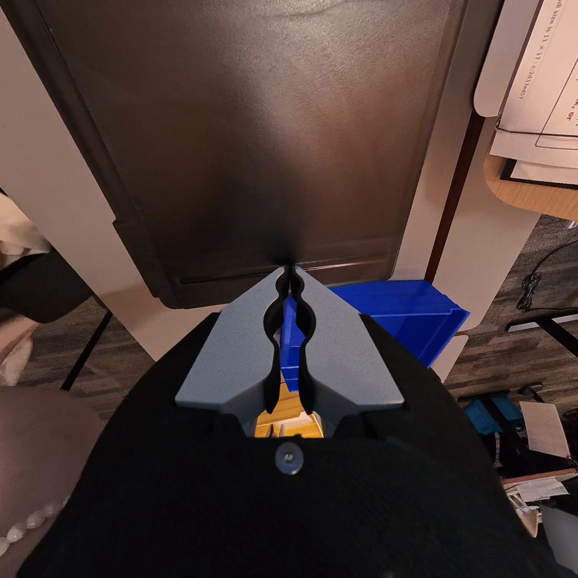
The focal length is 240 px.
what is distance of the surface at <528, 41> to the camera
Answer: It's about 180 millimetres away.
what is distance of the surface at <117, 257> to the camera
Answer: It's about 364 millimetres away.
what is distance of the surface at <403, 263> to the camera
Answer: It's about 442 millimetres away.
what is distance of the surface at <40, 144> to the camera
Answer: It's about 268 millimetres away.
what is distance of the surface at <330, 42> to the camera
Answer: It's about 92 millimetres away.
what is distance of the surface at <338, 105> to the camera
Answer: It's about 104 millimetres away.
